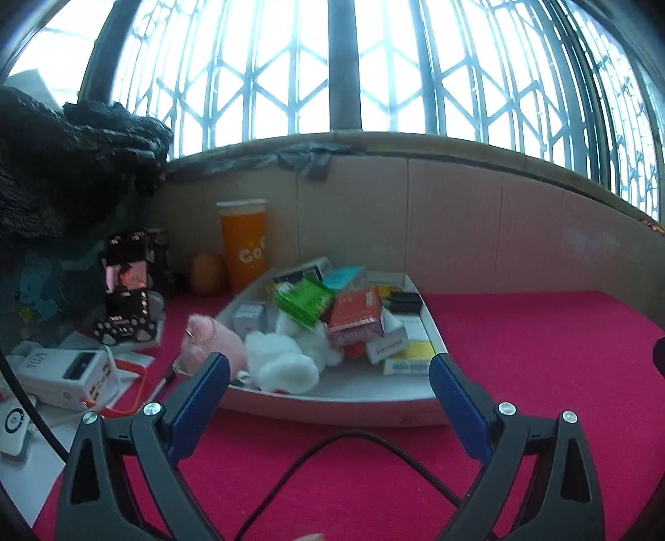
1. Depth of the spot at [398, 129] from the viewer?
~56.4 centimeters
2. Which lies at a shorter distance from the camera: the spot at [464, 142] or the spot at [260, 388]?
the spot at [260, 388]
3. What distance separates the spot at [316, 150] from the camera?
~40.4 centimeters
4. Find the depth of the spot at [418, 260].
~44.8 centimeters
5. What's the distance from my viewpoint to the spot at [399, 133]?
~40.5 centimeters
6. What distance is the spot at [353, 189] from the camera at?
~42.1 centimeters
